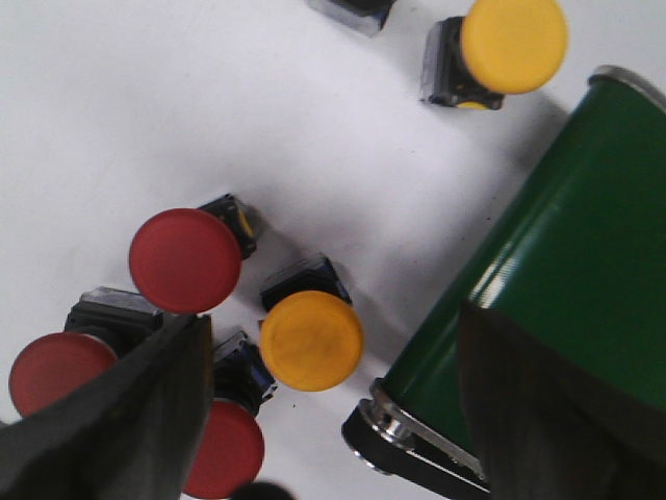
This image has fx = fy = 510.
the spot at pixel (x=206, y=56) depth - 24.2 centimeters
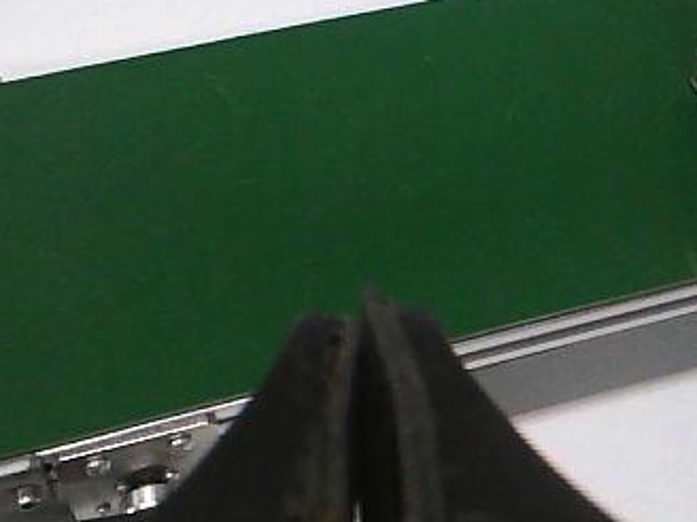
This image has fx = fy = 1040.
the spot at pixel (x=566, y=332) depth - 34.3 centimeters
